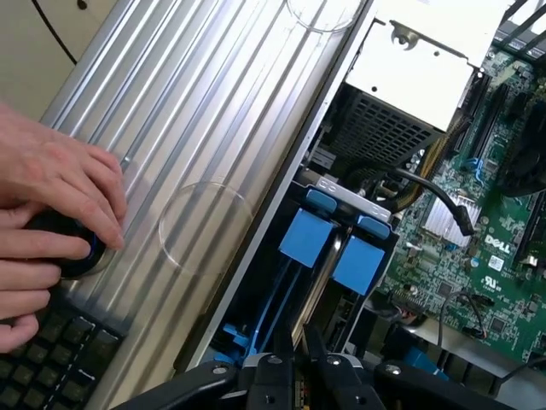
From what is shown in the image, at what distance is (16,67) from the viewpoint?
1.242m

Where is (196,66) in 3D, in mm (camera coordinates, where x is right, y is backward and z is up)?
(-83, -367, 157)

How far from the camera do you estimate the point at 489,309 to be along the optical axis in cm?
31.8

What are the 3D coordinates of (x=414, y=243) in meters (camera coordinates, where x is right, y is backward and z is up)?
(0.137, -0.323, -0.033)

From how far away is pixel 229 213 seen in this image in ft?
1.131

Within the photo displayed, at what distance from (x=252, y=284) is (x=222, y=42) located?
0.286 metres

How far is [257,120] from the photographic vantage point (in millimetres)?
360

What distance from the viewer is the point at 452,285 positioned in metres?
0.319

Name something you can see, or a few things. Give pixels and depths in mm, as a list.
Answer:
- black knob [78, 266]: 303 mm
- disk [300, 240]: 181 mm

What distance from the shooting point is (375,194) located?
32.4 centimetres

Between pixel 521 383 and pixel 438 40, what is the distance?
0.333 metres

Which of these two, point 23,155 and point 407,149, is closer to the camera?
point 407,149

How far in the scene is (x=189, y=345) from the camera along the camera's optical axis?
0.164 metres

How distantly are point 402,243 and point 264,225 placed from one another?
203mm

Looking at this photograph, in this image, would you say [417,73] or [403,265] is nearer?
[417,73]

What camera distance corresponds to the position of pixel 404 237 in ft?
1.064

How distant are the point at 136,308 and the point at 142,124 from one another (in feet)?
0.625

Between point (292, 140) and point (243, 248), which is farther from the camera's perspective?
point (292, 140)
